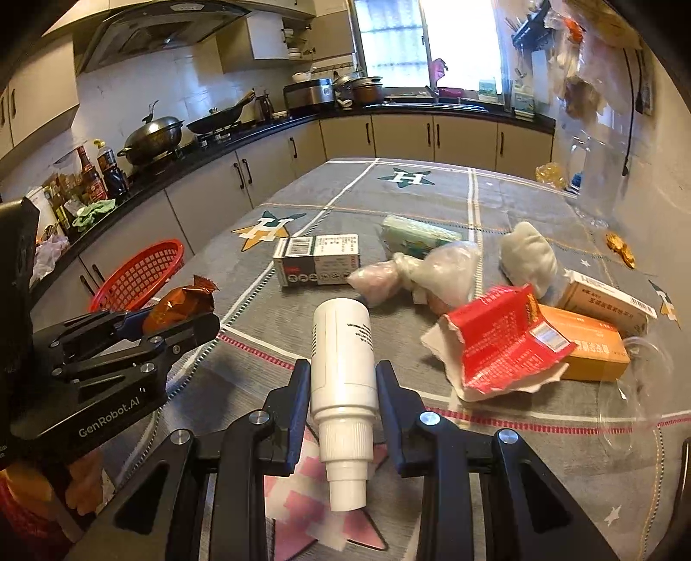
What depth does the camera see the barcode seen at <299, 247> at?
Answer:
I'd say 236mm.
I need to know which of the white bottle seen at <343, 354> and the pale green pack seen at <416, 235> is farther from the camera.
Answer:
The pale green pack is the farther one.
What's the range from the camera to the torn red carton seen at <505, 341>?
Answer:
It's roughly 153mm from the lens.
Estimate depth: the surface at <553, 340>.
Answer:
That's 136mm.
Looking at this photo, what's the depth of the surface at <479, 209>?
Answer:
Depth: 329mm.
How far away from the viewer does the surface at <288, 323> sit?
Answer:
I'd say 220mm.
